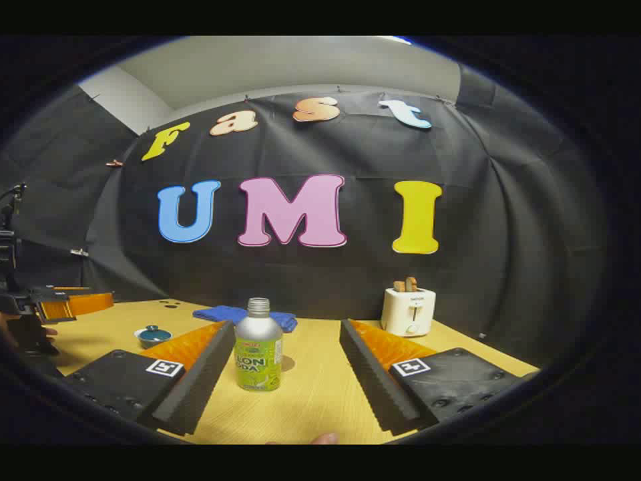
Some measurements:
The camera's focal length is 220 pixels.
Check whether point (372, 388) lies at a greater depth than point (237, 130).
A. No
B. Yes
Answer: A. No
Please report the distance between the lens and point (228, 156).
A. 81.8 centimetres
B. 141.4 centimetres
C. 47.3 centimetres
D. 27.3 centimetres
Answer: A. 81.8 centimetres
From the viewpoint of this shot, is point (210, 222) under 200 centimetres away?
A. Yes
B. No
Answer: A. Yes
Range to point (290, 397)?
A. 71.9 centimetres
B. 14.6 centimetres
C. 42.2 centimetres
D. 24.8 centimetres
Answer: D. 24.8 centimetres
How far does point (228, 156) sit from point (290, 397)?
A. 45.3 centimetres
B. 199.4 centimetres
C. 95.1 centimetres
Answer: C. 95.1 centimetres
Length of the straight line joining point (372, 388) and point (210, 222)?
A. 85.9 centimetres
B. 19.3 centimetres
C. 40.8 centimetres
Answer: A. 85.9 centimetres
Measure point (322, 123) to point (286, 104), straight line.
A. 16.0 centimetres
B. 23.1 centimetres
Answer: B. 23.1 centimetres
